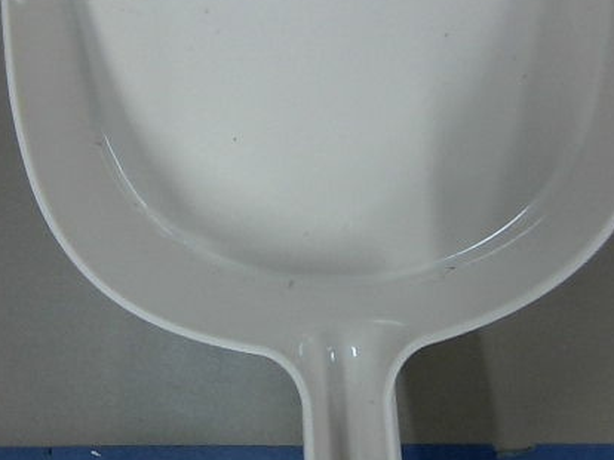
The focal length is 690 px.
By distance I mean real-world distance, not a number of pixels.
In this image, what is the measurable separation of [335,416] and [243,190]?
0.341 ft

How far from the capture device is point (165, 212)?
0.920 ft

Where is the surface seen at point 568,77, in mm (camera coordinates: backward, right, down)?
(-254, 98, -57)

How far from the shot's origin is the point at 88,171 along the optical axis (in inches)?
10.54

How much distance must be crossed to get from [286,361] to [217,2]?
14.6cm

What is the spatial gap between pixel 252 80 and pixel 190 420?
0.471 feet

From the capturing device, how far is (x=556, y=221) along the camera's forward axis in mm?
246

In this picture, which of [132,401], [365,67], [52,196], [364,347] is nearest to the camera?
[364,347]

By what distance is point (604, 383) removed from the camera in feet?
0.88

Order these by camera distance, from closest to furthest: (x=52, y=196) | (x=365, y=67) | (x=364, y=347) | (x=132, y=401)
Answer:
(x=364, y=347) < (x=52, y=196) < (x=365, y=67) < (x=132, y=401)

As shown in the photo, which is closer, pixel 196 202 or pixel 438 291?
pixel 438 291

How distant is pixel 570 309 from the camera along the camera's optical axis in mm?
268

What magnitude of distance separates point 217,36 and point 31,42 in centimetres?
7.0

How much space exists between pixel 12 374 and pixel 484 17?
24.5 centimetres

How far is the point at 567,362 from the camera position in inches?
10.61

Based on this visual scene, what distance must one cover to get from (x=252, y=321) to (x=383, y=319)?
0.148 feet

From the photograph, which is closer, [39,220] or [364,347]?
[364,347]

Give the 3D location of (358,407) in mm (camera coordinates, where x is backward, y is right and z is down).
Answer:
(-214, 16, 56)

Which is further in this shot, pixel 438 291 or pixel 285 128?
pixel 285 128

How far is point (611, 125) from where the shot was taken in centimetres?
24.1

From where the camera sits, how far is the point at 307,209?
27.5 cm

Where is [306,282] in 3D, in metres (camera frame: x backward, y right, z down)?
(-0.273, 0.000, 0.021)

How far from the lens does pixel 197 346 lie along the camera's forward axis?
0.29 metres
